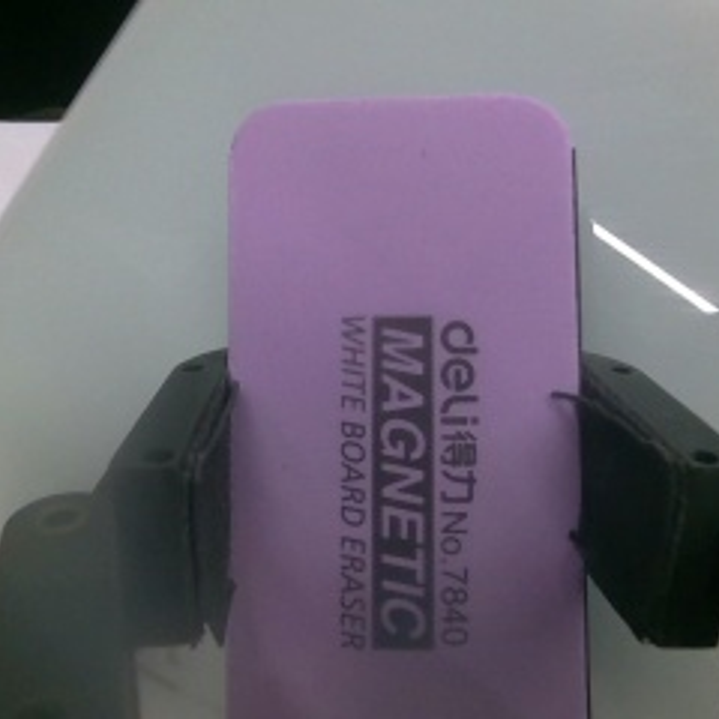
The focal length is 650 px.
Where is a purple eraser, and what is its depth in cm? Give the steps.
Position in the image: (408, 573)
Edge pixels: (238, 407), (570, 407)
Size in pixels = 570 - 238 = 332 px
True size ≈ 4.5 cm
Distance from the camera = focal length × true size / size in pixels = 650 × 4.5 / 332 = 8.8 cm
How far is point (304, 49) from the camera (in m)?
0.15
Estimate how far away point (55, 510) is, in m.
0.07
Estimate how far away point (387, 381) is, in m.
0.09
